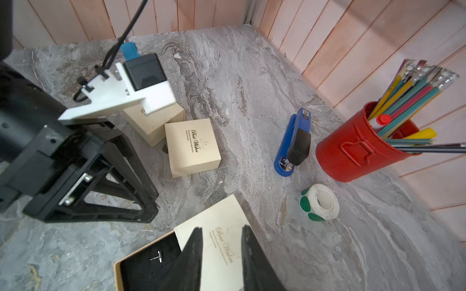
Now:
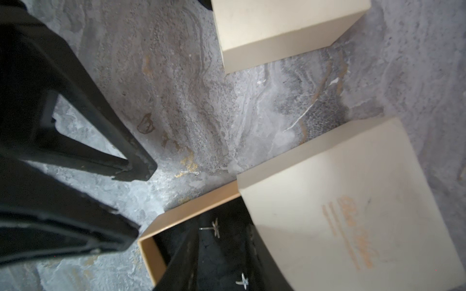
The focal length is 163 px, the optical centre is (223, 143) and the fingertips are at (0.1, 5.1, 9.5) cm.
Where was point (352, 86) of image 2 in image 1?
[228, 184]
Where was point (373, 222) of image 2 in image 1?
[229, 238]
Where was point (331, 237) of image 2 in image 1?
[214, 247]
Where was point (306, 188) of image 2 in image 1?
[202, 224]
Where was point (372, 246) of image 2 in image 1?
[230, 250]
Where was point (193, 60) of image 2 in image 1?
[158, 171]
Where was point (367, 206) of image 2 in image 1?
[227, 231]
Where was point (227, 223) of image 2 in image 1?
[167, 255]
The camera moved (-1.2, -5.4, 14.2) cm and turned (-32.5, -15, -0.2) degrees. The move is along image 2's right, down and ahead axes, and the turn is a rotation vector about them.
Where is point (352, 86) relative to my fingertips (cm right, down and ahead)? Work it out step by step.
Match in image 1: (228, 184)
Lens distortion: small
With the camera's turn undone = (228, 184) rotated by (32.5, 15, 0.2) degrees = (274, 88)
Shift in x = 274 - 352 = -78 px
Pixels from centre = 274 - 223 = 51 px
Depth = (focal length * move right - pixels from centre * move ahead) / shift = (163 * (-1.2) - 51 * 14.2) / (-78) = (-195.6 - 724.2) / (-78) = -919.8 / (-78) = 11.8 cm
Right of the camera ~ 9.4 cm
Down from the camera ~ -3.8 cm
Offset = (right, down, depth) - fingertips = (9.4, -3.8, 11.8) - (0.1, 5.1, 9.5) = (9.3, -8.9, 2.3) cm
If I closed now, would that point be between the fingertips? no
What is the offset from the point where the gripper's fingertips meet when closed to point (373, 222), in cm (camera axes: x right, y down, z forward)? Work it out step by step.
Match in image 1: (229, 238)
Lens distortion: small
With the camera's turn undone = (229, 238) rotated by (32.5, 15, 0.2) degrees = (270, 138)
Shift in x = 270 - 373 = -103 px
Pixels from centre = 270 - 223 = 47 px
Depth = (focal length * move right - pixels from centre * move ahead) / shift = (163 * (-1.2) - 47 * 14.2) / (-103) = (-195.6 - 667.4) / (-103) = -863 / (-103) = 8.4 cm
Right of the camera ~ 7.7 cm
Down from the camera ~ 3.8 cm
Offset = (right, down, depth) - fingertips = (7.7, 3.8, 8.4) - (0.1, 5.1, 9.5) = (7.6, -1.3, -1.1) cm
If I closed now, would that point be between the fingertips? no
